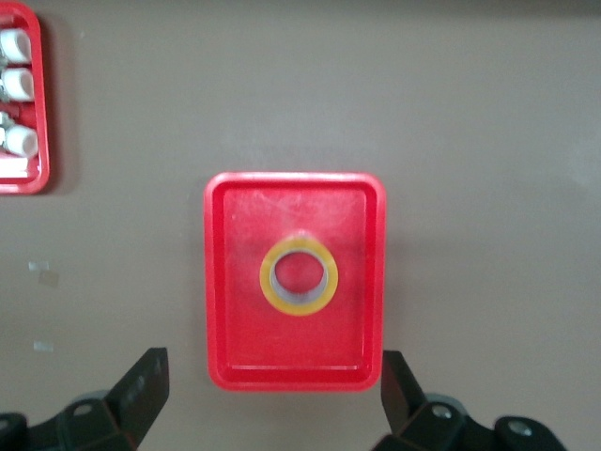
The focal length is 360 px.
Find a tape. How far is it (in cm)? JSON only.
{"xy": [297, 304], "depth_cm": 52.0}
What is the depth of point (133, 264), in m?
0.567
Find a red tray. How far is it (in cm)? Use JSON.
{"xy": [269, 343], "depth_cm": 57.7}
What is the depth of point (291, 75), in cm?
53.9
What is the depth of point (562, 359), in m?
0.581
